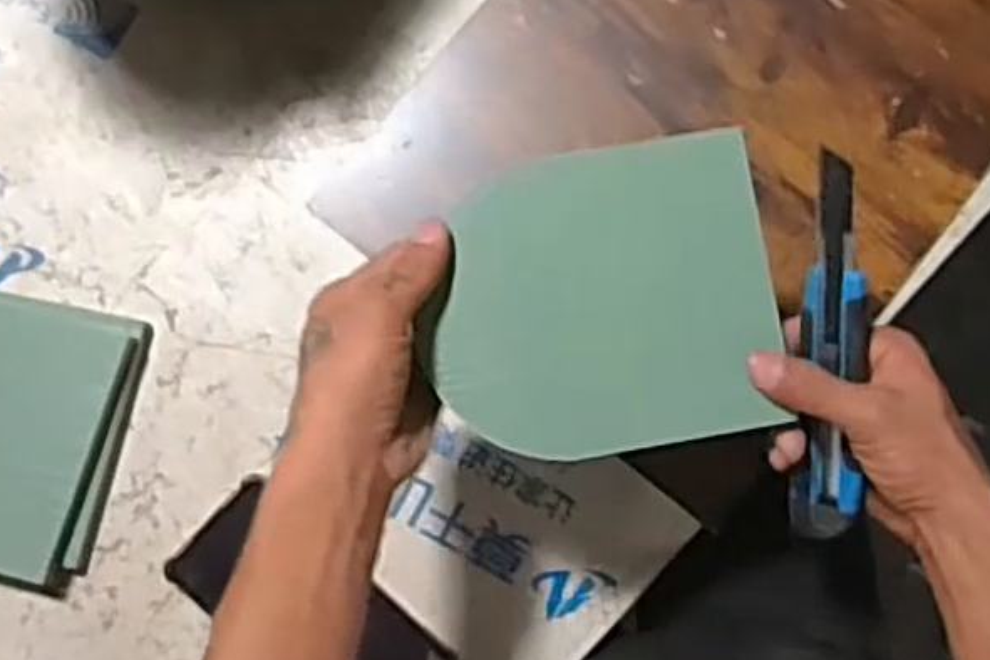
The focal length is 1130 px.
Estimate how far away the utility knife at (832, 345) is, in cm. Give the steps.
Edge pixels: (842, 157), (824, 540)
True size parallel to the image plane ≈ 18.6 cm
Size in the image = √((842 - 824)² + (540 - 157)²) = 383 px
Distance = focal length · true size / size in the image = 1130 · 18.6 / 383 = 54.9 cm
